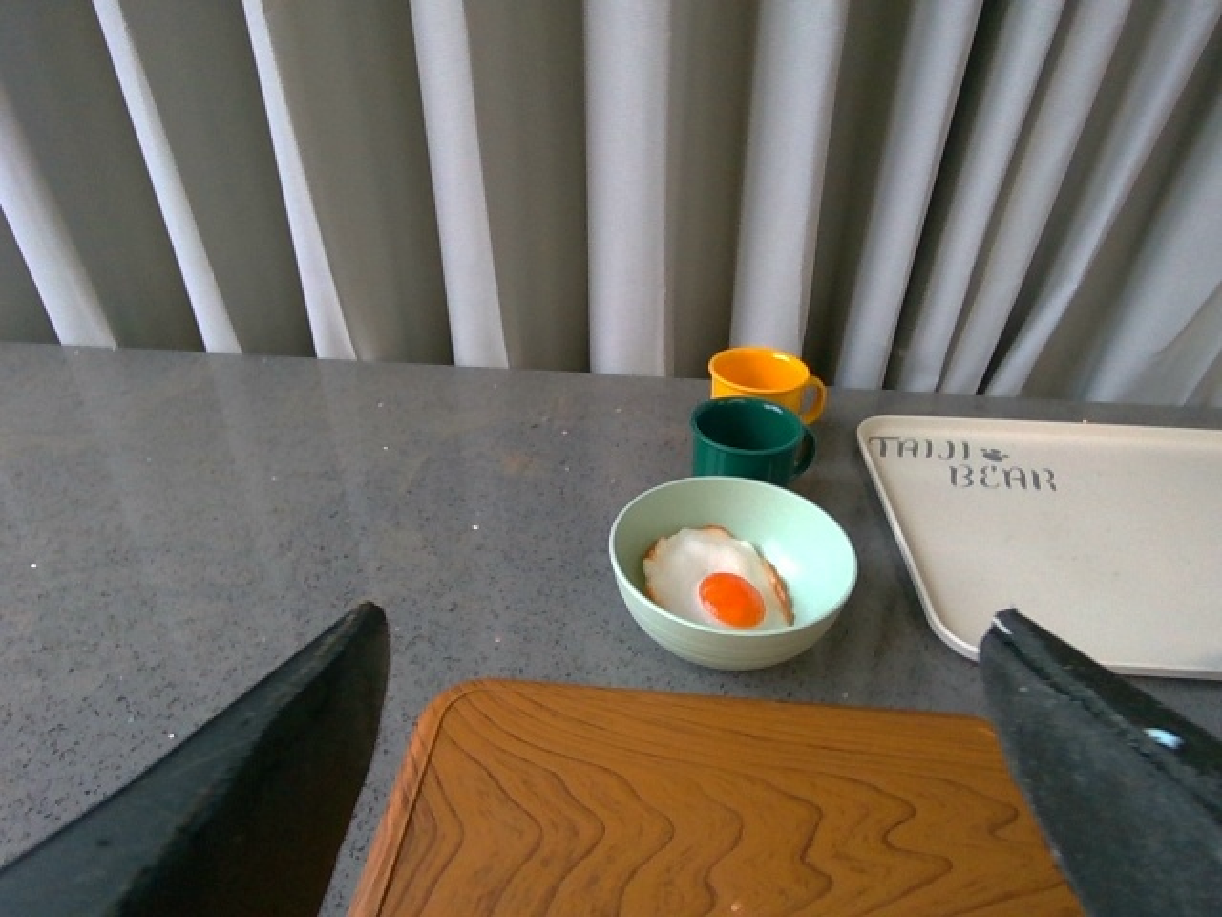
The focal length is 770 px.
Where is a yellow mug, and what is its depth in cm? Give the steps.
Position in the image: (770, 373)
Endpoints: (708, 363), (826, 396)
Size in pixels = √((826 − 708)² + (396 − 363)²) = 123 px
Actual size ≈ 9.7 cm
Depth = focal length × actual size ÷ size in pixels = 770 × 9.7 ÷ 123 = 60.7 cm
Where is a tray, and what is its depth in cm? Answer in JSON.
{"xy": [1079, 526], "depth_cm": 52.0}
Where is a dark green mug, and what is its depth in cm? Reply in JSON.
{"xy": [760, 457], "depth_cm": 47.0}
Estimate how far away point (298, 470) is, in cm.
57.0
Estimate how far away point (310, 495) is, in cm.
54.3
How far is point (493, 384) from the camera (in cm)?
69.7
